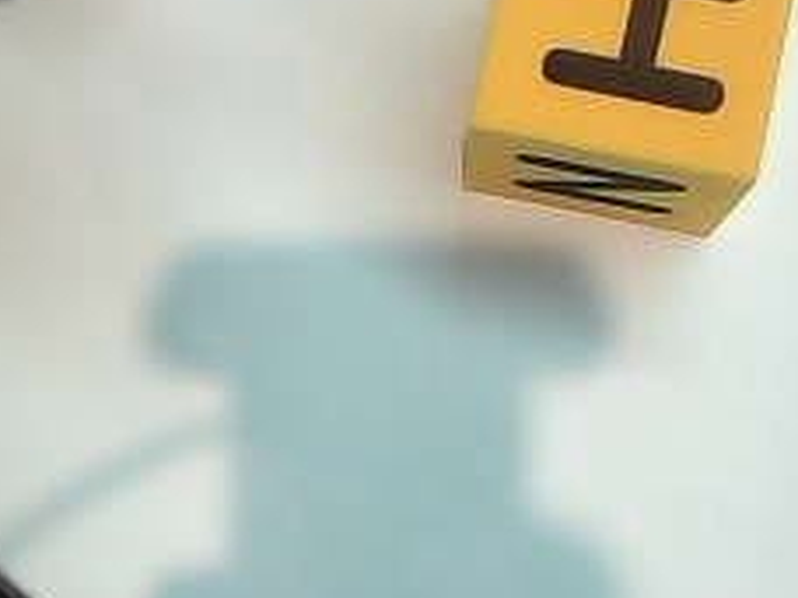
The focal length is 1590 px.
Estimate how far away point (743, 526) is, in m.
0.31
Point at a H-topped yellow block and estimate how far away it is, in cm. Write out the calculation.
Location: (645, 1)
Opposite edges: (496, 21), (774, 75)
Apparent size = √((774 − 496)² + (75 − 21)²) = 283 px
Real size ≈ 4.7 cm
Distance = focal length × real size ÷ apparent size = 1590 × 4.7 ÷ 283 = 26.4 cm
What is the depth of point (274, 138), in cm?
32.3
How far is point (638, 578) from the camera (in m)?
0.31
